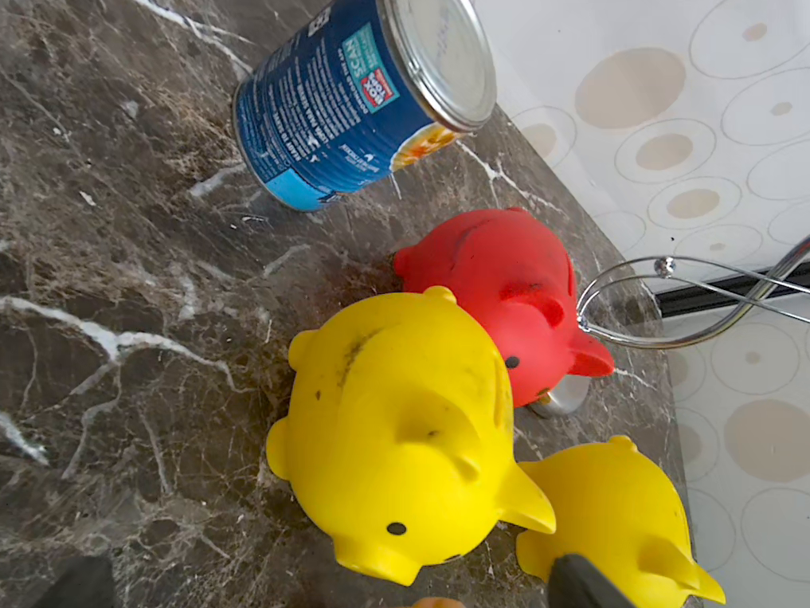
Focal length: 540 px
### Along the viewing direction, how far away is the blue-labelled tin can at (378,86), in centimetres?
23.0 centimetres.

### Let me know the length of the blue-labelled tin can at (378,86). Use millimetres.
134 millimetres.

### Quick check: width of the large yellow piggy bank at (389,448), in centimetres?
9.9 centimetres.

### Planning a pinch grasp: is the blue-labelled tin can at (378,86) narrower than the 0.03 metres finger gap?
No.

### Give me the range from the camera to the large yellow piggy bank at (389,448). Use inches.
7.9 inches.

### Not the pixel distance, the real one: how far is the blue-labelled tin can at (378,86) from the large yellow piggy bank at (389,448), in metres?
0.140 metres.

